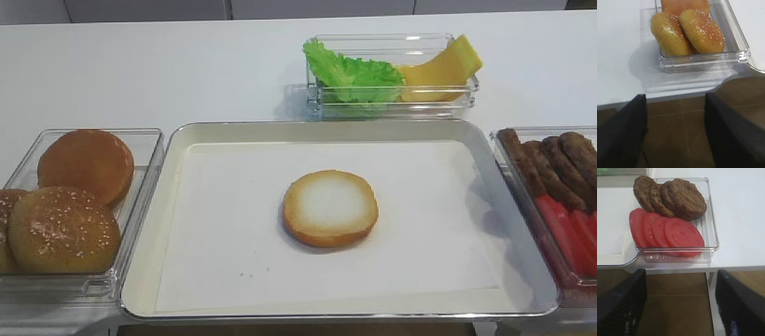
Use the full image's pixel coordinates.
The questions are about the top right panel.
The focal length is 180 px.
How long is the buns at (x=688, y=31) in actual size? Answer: 0.076 m.
